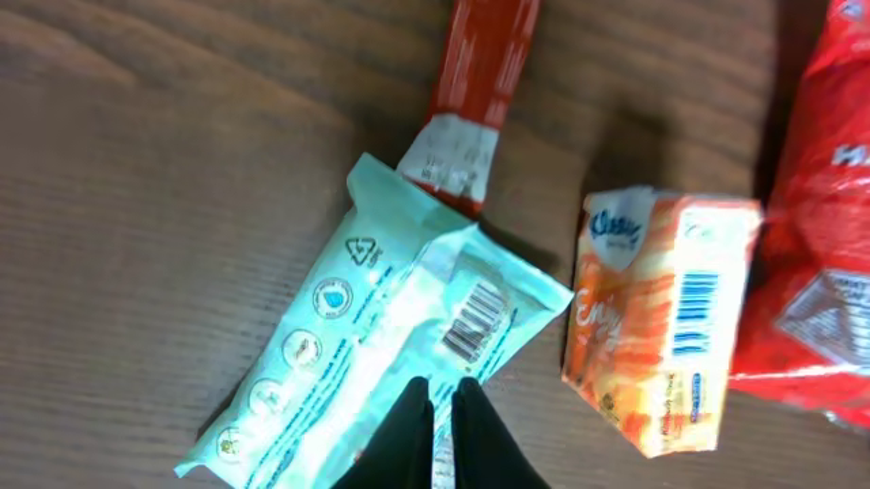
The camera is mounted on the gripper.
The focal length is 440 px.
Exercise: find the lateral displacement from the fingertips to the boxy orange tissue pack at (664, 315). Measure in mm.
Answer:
right: 63
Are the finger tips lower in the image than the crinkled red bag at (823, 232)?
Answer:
yes
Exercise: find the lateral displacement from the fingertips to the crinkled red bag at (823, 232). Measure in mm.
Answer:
right: 123
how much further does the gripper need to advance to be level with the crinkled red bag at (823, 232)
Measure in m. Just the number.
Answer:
0.056
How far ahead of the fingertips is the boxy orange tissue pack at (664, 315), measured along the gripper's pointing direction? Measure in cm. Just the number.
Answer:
3.0
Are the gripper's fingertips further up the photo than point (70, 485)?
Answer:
yes
